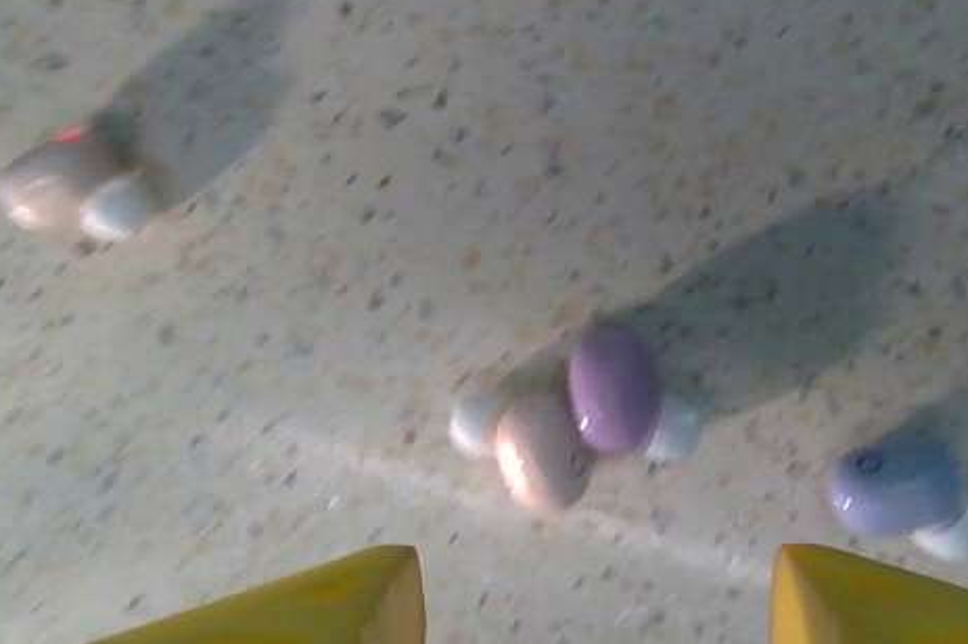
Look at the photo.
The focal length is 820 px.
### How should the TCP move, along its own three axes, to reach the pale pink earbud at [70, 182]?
left 10 cm; up 2 cm; forward 7 cm

